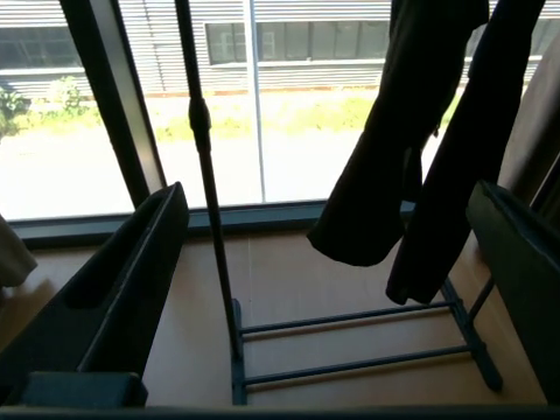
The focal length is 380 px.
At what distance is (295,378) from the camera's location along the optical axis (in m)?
1.134

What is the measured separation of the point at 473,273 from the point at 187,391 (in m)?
1.096

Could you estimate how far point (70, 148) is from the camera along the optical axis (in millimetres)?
1385

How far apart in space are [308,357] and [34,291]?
102.5cm

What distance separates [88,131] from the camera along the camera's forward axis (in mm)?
1336

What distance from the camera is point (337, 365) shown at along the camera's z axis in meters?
1.147

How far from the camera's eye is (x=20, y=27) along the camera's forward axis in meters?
1.105

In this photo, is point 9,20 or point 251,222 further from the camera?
point 251,222

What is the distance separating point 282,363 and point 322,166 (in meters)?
0.725

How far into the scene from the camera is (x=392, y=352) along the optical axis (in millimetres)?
1179

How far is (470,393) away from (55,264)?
153.3 cm

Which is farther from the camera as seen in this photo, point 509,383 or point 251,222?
point 251,222

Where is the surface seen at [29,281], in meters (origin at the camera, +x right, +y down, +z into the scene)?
(-0.928, 0.267, 1.452)

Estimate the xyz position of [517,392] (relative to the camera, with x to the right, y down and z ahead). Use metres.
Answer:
(0.712, 0.548, 1.083)

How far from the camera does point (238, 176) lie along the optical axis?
1.478 m

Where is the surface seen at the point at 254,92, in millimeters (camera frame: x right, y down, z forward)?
(-80, -384, 1243)

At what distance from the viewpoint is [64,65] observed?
1.181m

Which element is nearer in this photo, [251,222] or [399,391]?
[399,391]

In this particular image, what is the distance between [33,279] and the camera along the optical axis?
4.794ft

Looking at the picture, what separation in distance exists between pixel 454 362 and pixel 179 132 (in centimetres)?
124.7

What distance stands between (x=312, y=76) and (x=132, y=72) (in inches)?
23.05
